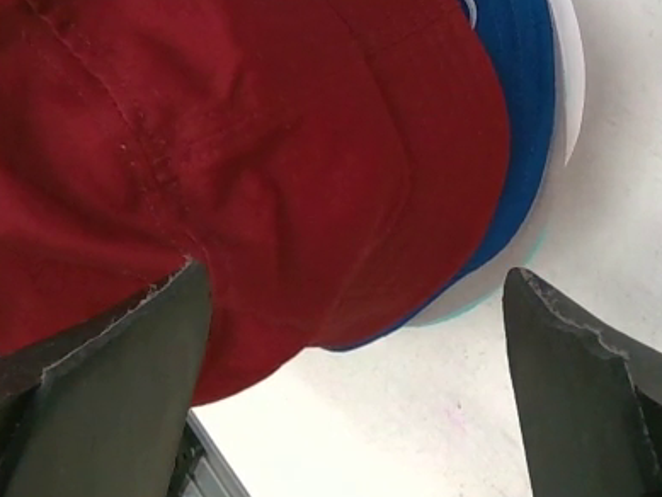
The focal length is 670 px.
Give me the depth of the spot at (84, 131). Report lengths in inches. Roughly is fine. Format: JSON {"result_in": 7}
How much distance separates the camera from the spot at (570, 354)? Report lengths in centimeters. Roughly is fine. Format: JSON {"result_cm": 10}
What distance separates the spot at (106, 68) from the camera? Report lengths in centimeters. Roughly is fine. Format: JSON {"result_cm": 18}
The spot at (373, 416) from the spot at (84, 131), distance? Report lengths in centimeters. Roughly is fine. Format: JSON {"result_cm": 32}
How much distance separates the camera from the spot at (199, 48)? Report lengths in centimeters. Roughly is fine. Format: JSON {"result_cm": 19}
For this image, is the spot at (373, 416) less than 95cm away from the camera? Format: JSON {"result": true}
